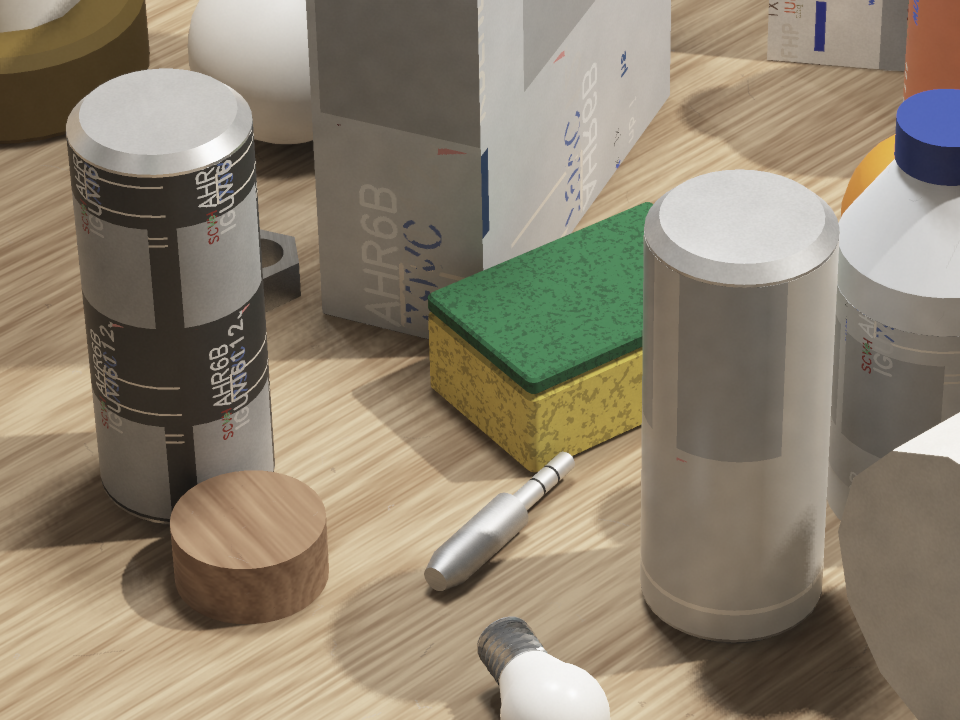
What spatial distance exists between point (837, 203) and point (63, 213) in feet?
0.855

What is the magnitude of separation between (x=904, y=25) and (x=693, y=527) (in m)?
0.318

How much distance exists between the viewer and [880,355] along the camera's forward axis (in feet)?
3.480

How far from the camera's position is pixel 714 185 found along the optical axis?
101.5 cm

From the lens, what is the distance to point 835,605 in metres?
1.078

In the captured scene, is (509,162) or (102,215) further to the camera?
(509,162)

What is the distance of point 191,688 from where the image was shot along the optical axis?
3.460 ft

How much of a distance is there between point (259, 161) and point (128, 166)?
0.239m

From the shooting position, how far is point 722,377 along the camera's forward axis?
3.294ft

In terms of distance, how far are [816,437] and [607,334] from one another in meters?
0.114

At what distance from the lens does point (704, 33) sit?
1332mm

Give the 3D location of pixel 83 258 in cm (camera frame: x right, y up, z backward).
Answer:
(-11.4, 2.9, -106.7)

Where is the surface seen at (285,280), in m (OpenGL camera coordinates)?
(-0.063, 0.026, -1.198)

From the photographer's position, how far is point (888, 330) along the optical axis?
105.4 centimetres

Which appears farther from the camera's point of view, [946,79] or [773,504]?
[946,79]

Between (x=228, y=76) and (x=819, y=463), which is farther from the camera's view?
(x=228, y=76)

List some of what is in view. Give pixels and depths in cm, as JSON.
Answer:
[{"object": "can", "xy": [736, 403], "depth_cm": 100.9}, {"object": "plug", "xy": [491, 528], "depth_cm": 109.2}]

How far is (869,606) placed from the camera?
0.850 meters
